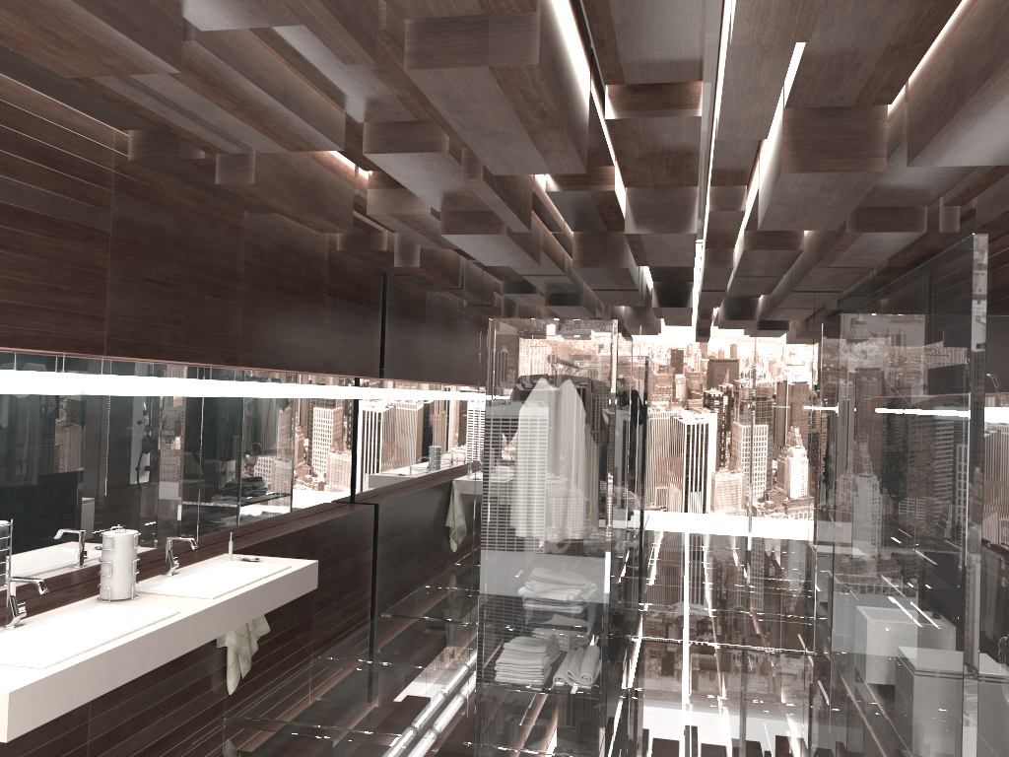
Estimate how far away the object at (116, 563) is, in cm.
332.8
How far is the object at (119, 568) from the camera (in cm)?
332.1
